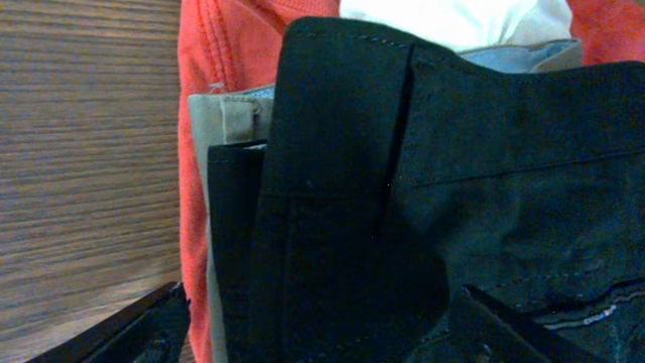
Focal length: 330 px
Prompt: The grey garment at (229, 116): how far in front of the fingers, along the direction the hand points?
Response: About 1.1 inches, forward only.

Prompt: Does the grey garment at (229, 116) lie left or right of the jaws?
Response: Left, I think.

